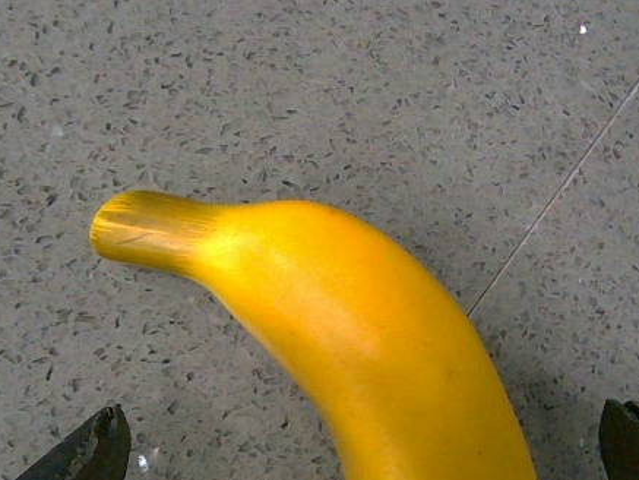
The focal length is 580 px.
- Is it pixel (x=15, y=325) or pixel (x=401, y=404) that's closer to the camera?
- Pixel (x=401, y=404) is nearer.
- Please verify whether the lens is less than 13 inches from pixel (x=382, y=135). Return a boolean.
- true
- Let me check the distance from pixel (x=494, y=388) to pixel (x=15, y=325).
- I'd say 4.2 inches.
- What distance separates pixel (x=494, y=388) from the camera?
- About 4.6 inches from the camera.
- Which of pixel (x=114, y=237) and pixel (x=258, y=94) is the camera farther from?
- Pixel (x=258, y=94) lies farther out.
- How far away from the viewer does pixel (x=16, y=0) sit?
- Approximately 6.1 inches.
